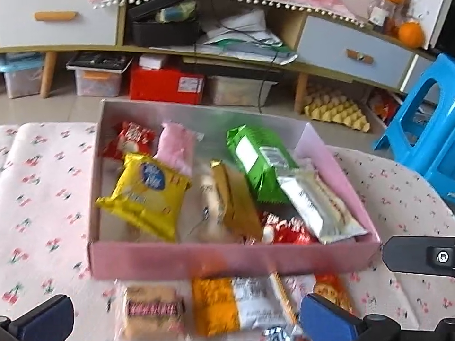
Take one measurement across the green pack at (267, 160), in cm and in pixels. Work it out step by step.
Real size ~ 4.9 cm
Opposite edges: (245, 173), (287, 150)
Apparent size = sqrt((287 - 245)**2 + (173 - 150)**2) = 48 px
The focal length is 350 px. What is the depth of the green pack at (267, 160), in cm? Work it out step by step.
Depth = focal length * real size / apparent size = 350 * 4.9 / 48 = 35.7 cm
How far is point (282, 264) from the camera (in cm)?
27.7
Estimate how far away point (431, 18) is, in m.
0.88
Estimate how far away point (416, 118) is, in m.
1.06
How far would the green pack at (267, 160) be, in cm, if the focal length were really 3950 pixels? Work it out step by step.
Depth = focal length * real size / apparent size = 3950 * 4.9 / 48 = 403.2 cm
